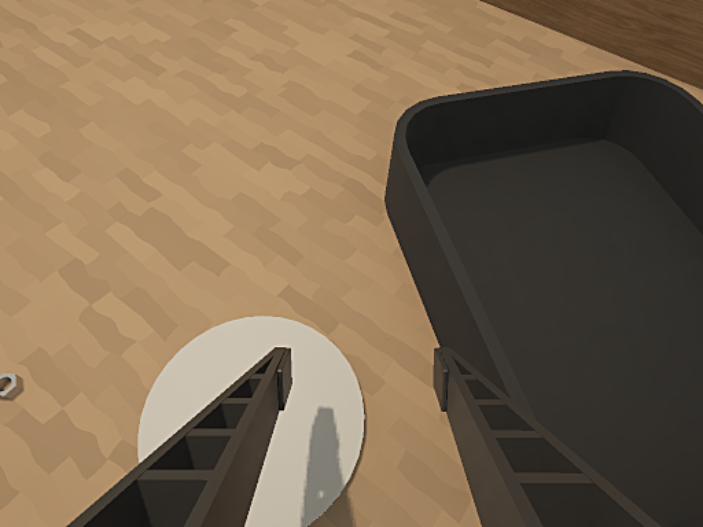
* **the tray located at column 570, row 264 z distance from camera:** 24 cm
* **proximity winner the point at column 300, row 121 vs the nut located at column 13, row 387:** the nut located at column 13, row 387
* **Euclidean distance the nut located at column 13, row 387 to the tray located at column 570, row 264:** 27 cm
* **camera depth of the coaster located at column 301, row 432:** 19 cm
